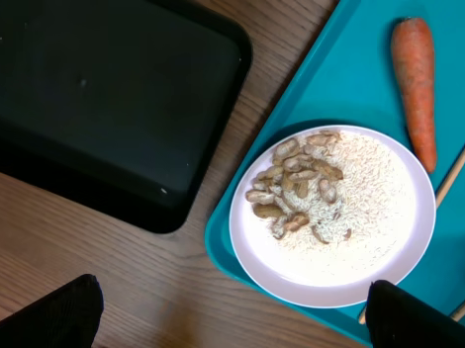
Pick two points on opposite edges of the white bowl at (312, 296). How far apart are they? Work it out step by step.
True size ≈ 18.4 cm
Opposite edges: (241, 263), (423, 167)
Size in pixels = √((423 - 241)² + (263 - 167)²) = 206 px
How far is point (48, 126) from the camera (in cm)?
29.8
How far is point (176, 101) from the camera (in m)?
0.284
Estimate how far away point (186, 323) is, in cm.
37.1
